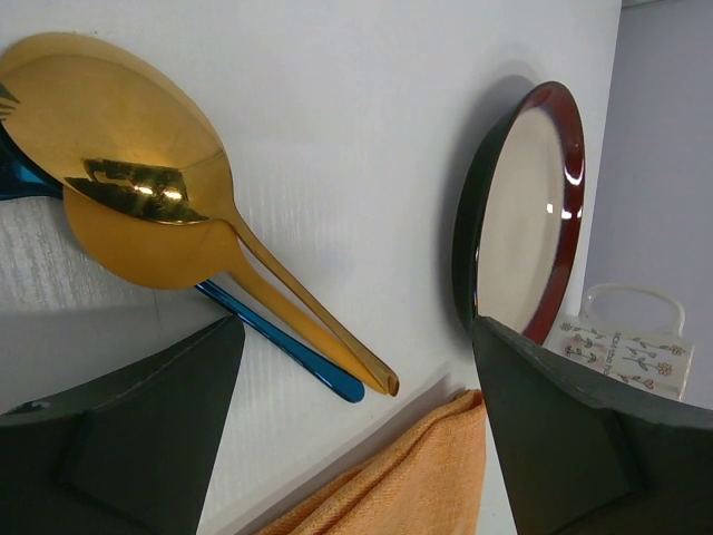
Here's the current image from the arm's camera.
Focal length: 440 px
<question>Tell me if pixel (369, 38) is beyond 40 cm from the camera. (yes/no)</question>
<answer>no</answer>
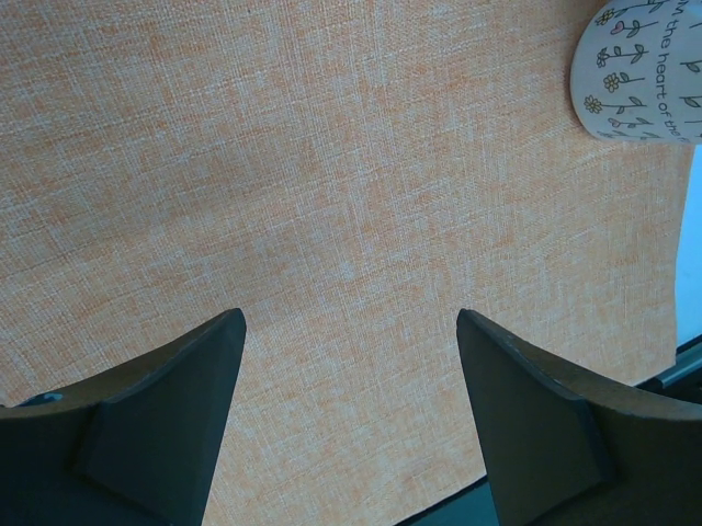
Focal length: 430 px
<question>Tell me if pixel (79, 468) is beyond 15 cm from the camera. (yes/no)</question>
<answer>no</answer>
